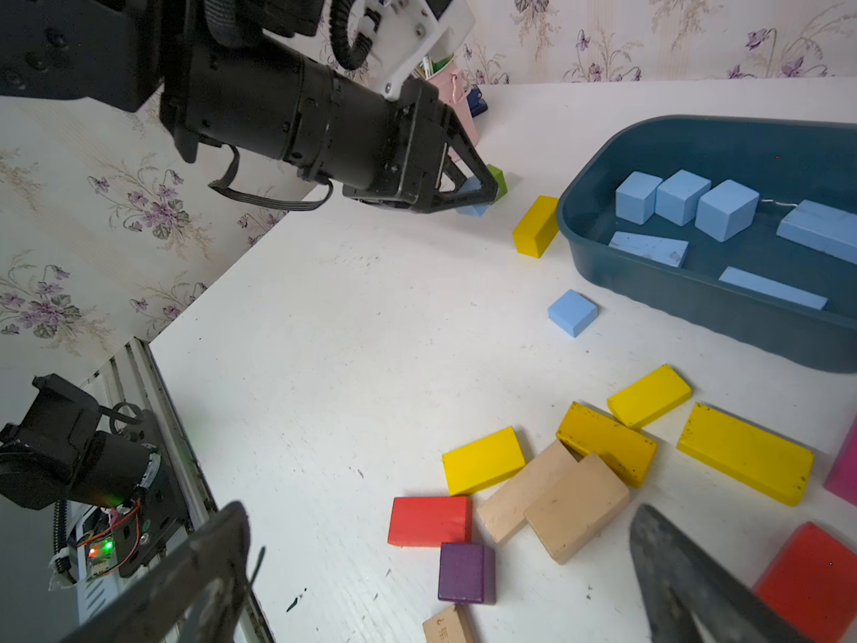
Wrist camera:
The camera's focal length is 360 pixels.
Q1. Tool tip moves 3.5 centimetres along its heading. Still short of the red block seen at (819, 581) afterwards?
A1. Yes

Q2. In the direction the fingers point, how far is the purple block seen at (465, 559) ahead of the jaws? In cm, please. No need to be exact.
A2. 8 centimetres

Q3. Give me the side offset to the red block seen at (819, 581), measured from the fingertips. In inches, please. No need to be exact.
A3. Right by 7 inches

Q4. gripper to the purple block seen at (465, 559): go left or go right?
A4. Right

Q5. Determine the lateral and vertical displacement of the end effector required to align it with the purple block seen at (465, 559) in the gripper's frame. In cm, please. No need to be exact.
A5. Right by 1 centimetre / down by 14 centimetres

